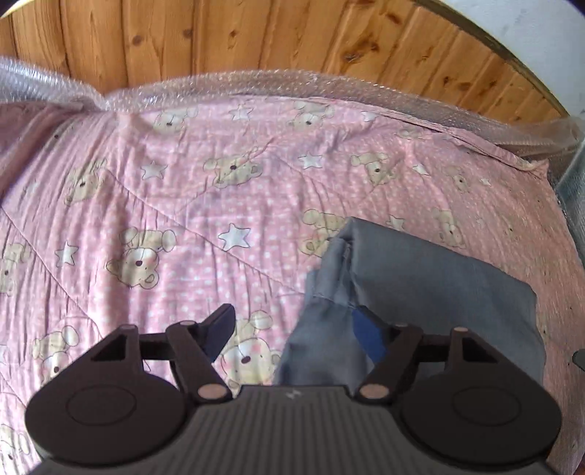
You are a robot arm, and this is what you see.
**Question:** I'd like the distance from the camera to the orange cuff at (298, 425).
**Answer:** Not in frame.

**Question:** What's the camera depth reading for the spot at pixel (122, 210)?
**Answer:** 22.3 centimetres.

**Question:** Locate a pink bear-print quilt and estimate the distance from the camera (cm).
**Answer:** (183, 205), 24.1 centimetres

**Question:** Does the spot at pixel (369, 61) lie beyond 43 centimetres of the camera?
**Answer:** Nope.

